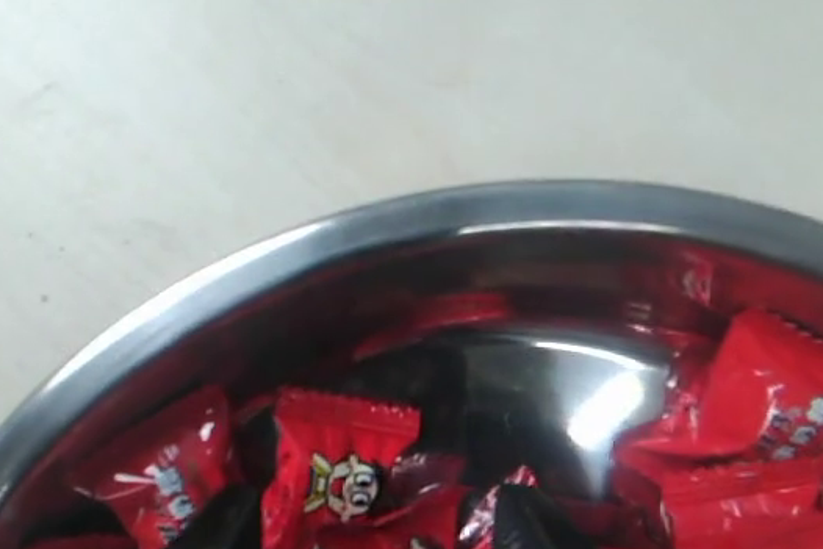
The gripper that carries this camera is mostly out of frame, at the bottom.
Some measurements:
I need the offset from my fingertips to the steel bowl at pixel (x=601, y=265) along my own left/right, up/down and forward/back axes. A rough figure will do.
4 centimeters to the right / 4 centimeters up / 2 centimeters forward
